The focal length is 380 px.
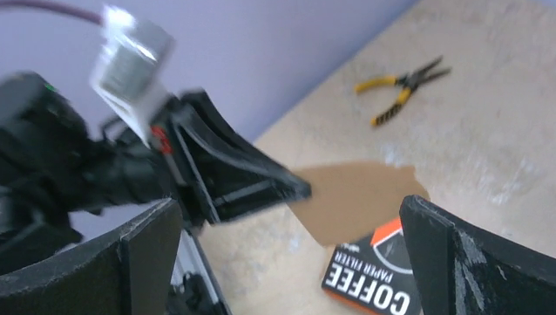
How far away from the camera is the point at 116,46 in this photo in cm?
24.7

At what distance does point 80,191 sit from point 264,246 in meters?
0.396

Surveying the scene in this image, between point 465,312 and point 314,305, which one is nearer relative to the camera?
point 465,312

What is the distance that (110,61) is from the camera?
0.813 feet

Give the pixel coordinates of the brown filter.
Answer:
[359,197]

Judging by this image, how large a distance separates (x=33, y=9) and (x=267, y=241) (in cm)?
46.7

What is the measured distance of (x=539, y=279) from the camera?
65mm

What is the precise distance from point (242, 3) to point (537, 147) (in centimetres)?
49.4

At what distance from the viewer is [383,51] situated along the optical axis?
2.607ft

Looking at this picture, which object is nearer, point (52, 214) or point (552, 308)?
point (552, 308)

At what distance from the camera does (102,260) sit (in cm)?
9.7

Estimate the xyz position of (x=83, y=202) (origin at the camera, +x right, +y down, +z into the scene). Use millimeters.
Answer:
(-151, 35, 297)

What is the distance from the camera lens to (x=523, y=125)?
0.569 m

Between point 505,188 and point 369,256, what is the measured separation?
0.221 m

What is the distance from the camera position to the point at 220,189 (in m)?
0.297

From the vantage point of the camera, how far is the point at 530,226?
48.3 cm

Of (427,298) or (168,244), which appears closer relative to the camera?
(427,298)

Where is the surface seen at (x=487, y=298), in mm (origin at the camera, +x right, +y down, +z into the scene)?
(47, 32, 82)
